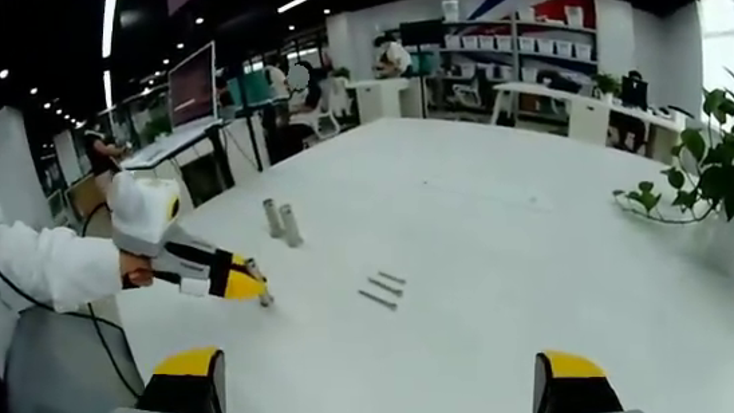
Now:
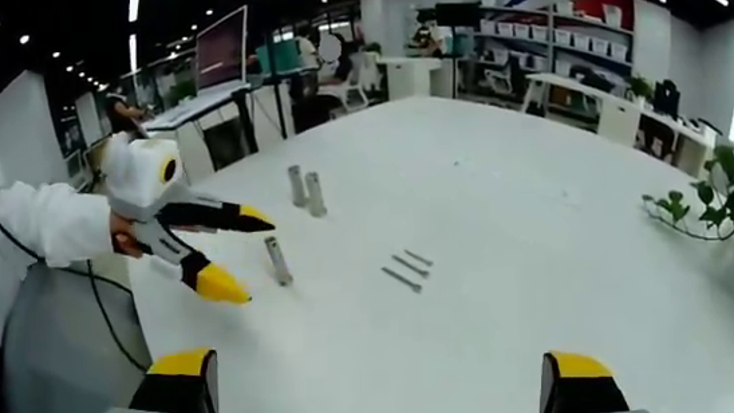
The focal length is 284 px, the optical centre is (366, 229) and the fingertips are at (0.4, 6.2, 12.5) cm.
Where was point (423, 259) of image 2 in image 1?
[396, 279]
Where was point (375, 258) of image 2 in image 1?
[352, 281]
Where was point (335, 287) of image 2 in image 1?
[316, 311]
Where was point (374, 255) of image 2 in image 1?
[350, 279]
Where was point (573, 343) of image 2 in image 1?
[562, 343]
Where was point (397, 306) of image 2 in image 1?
[375, 326]
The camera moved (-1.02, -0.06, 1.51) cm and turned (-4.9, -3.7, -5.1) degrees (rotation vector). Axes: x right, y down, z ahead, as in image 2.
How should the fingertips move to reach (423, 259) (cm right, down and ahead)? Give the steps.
In image 1: (396, 279)
Lens distortion: too large to triangulate
Depth by eye: about 33.1 cm
Right of the camera = (x - centre x) * depth / focal length = (423 - 366) * 33.1 / 284 = 6.6 cm
Down from the camera = (y - centre y) * depth / focal length = (259 - 229) * 33.1 / 284 = 3.5 cm
Offset = (right, down, depth) - fingertips = (6.6, 3.5, 33.1) - (0.4, 6.2, 12.5) = (6.2, -2.7, 20.6) cm
Between the fingers? no
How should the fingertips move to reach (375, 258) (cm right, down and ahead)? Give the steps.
In image 1: (352, 281)
Lens distortion: small
Corrected for the turn = (352, 281) rotated by (4.9, 3.7, 5.1) degrees = (367, 256)
Parallax in x = 367 - 375 = -8 px, too small to triangulate
Depth by eye: about 34.1 cm
Right of the camera = (x - centre x) * depth / focal length = (375 - 366) * 34.1 / 284 = 1.1 cm
Down from the camera = (y - centre y) * depth / focal length = (258 - 229) * 34.1 / 284 = 3.5 cm
Offset = (right, down, depth) - fingertips = (1.1, 3.5, 34.1) - (0.4, 6.2, 12.5) = (0.7, -2.7, 21.6) cm
Between the fingers? no
